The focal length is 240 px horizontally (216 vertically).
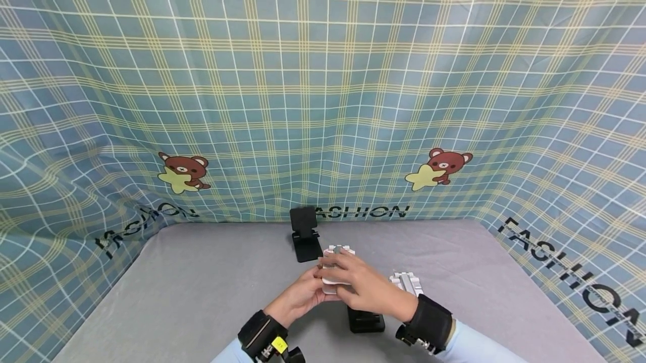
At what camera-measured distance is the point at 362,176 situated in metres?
0.603

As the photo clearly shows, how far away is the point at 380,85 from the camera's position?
18.60 inches

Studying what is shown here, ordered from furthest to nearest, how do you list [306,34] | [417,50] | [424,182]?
1. [424,182]
2. [417,50]
3. [306,34]

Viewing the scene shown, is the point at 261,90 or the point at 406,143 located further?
the point at 406,143

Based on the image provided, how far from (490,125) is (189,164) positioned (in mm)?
674

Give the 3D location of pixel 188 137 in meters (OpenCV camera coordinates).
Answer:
(-0.273, -0.099, 0.484)

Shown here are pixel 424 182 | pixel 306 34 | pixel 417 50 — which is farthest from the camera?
pixel 424 182

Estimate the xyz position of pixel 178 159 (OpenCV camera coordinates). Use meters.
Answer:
(-0.318, -0.052, 0.525)

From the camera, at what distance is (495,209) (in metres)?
0.717

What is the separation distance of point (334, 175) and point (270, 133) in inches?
7.82

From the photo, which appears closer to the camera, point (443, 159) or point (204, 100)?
point (204, 100)

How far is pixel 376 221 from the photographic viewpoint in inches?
30.34

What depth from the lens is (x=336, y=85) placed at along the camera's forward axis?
45.3 centimetres

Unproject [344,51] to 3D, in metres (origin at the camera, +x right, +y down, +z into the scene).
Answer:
(0.039, -0.250, 0.413)

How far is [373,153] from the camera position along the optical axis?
0.553 metres

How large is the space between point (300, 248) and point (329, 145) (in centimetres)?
32.9

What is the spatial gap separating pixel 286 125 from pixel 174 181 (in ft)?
1.068

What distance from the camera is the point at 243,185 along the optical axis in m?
0.607

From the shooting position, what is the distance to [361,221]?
0.780 m

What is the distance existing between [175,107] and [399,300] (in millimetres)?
534

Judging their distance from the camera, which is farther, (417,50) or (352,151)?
(352,151)

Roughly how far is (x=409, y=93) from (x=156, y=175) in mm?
619

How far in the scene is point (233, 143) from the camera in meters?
0.507
